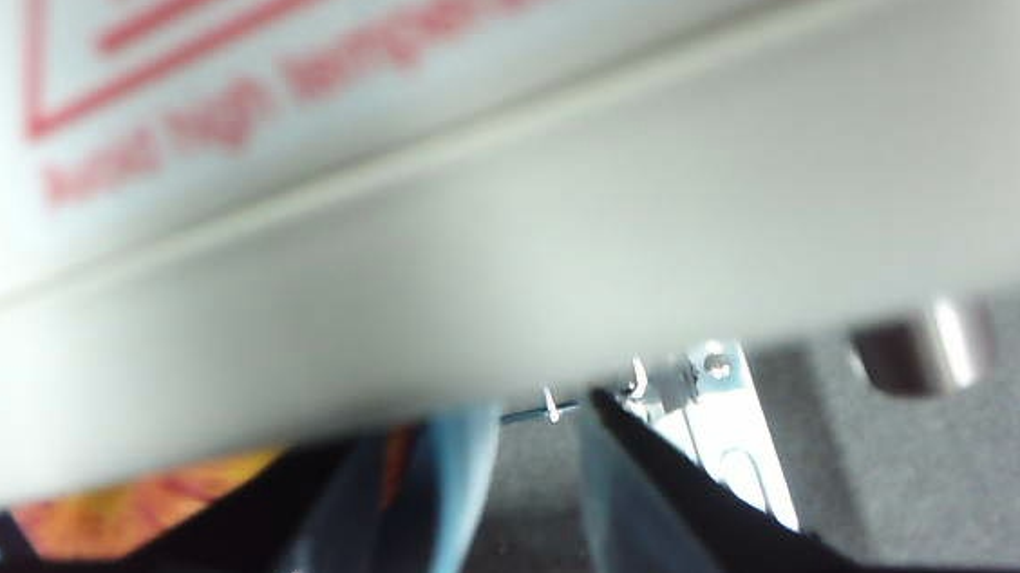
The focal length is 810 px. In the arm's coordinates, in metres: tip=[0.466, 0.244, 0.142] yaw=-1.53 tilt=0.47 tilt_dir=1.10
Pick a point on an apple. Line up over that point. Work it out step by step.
Apple: pixel (131, 514)
Spot straight below the gripper: (487, 405)
Offset right in the picture ~ -0.050 m
Offset up in the picture ~ -0.017 m
Picture right, in the arm's axes = (cos(yaw), sin(yaw)) = (cos(-1.53), sin(-1.53)) = (0.041, -0.999)
Picture up, in the arm's axes = (-sin(yaw), cos(yaw)) = (0.999, 0.041)
Move = offset right * picture right + offset up * picture up = -0.050 * (0.041, -0.999) + (-0.017) * (0.999, 0.041) = (-0.019, 0.049) m
Goal = tip + move = (0.466, 0.244) + (-0.019, 0.049) = (0.447, 0.293) m
Distance to move = sqrt((-0.019)**2 + 0.049**2) = 0.053 m
Already lined up (within 0.02 m)? 0.053 >= 0.02, so no
